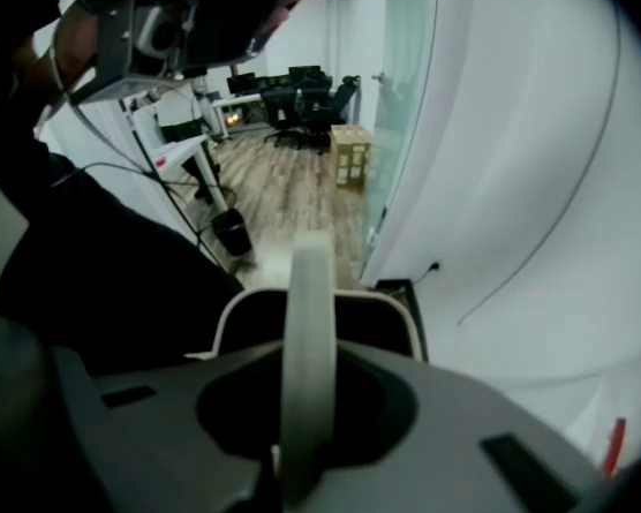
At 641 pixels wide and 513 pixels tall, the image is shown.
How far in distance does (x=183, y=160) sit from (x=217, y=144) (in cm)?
298.9

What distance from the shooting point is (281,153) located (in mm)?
2229

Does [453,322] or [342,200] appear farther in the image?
[342,200]

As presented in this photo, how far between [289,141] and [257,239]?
2.204 m

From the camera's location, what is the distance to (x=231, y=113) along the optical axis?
10.006ft

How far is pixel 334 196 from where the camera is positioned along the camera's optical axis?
1566 millimetres

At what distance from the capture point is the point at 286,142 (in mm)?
2523

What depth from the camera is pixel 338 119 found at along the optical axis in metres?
2.025

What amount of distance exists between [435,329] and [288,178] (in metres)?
1.839

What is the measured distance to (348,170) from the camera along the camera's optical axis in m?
1.545

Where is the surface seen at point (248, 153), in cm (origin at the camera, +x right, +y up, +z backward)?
(-109.2, 159.1, -232.1)

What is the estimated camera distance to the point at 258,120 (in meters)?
3.402

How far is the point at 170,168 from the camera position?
616 mm

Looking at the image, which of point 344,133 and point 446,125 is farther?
point 344,133

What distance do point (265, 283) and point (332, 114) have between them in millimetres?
2339

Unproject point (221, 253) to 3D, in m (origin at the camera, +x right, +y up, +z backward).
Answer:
(-0.738, 0.026, -1.188)

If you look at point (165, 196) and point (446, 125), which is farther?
point (165, 196)

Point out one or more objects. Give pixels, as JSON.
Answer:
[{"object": "whitish strap handle", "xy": [310, 309]}]
